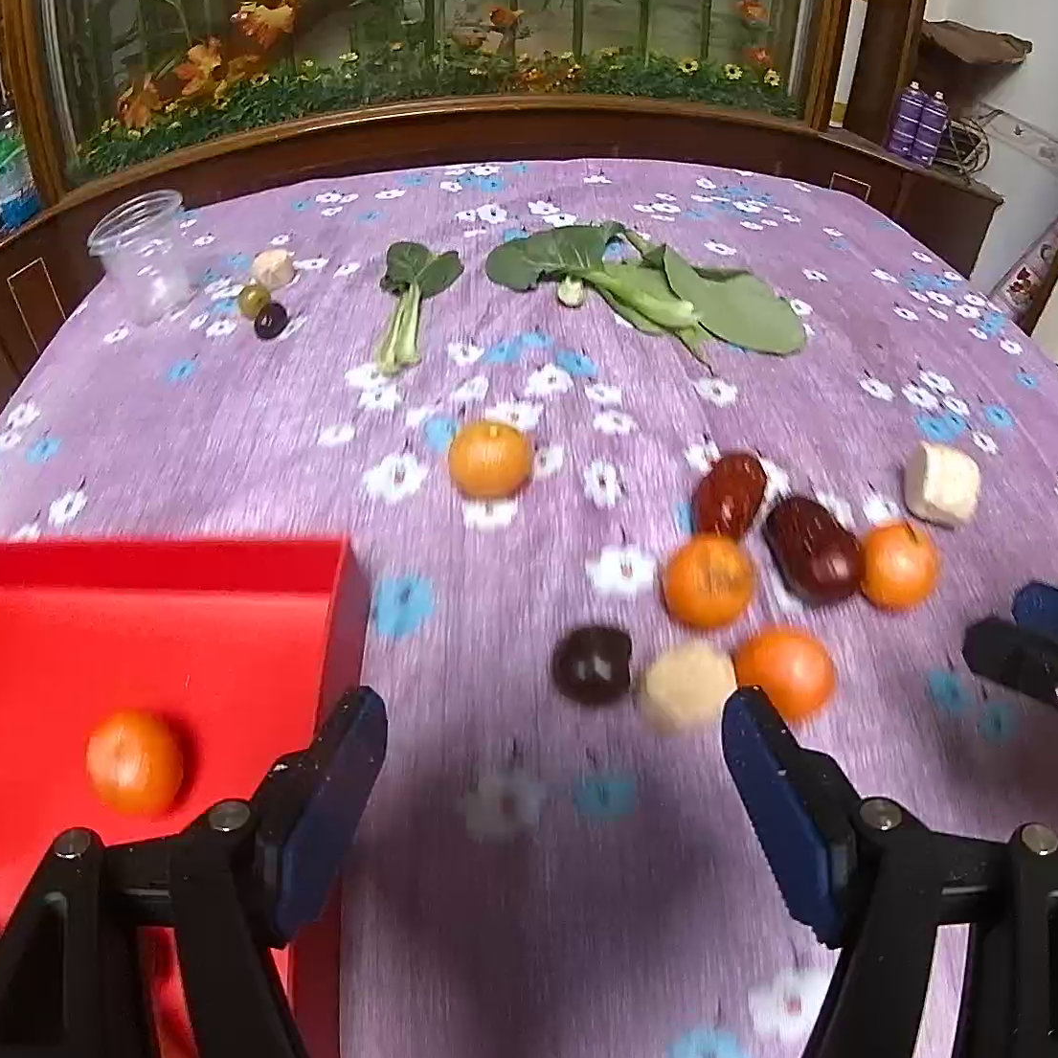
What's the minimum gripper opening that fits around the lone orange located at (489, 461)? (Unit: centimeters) 3.4 centimeters
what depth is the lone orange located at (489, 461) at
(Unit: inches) 8.9 inches
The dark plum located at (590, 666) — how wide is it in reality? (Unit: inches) 1.0 inches
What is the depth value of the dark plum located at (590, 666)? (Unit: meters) 0.177 meters
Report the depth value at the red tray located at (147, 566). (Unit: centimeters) 18.7 centimeters
